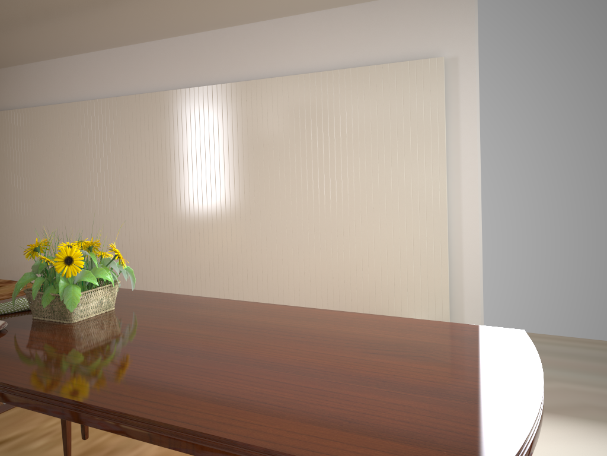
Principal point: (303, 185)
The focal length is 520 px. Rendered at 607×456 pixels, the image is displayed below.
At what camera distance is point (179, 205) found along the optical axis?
488cm

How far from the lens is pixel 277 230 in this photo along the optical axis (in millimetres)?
4413

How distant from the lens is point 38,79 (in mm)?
5805

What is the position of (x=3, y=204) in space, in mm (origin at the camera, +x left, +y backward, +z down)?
(3474, -6064, 214)

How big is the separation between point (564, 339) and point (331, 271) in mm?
1702

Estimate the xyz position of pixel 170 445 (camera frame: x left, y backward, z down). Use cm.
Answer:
(22, -86, 43)

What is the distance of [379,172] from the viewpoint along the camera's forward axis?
13.1 feet

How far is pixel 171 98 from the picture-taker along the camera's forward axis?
192 inches

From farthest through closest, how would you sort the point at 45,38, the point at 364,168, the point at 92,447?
1. the point at 45,38
2. the point at 364,168
3. the point at 92,447

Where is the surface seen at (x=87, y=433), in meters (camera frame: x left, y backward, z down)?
(0.80, -1.93, 0.91)

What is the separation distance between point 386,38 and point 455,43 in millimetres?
521

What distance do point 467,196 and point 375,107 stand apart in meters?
0.95

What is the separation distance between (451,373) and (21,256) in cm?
604

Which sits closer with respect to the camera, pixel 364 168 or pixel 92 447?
pixel 92 447

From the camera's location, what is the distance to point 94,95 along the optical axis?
542cm

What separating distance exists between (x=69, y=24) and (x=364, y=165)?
8.98ft

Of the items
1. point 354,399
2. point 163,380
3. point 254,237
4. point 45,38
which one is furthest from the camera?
point 45,38

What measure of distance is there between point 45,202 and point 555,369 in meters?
5.13

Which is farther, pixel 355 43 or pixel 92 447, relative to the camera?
pixel 355 43

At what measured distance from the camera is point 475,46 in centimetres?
370

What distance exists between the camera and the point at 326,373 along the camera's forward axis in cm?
105

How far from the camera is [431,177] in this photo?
3.81m

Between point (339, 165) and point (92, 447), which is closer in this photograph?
point (92, 447)
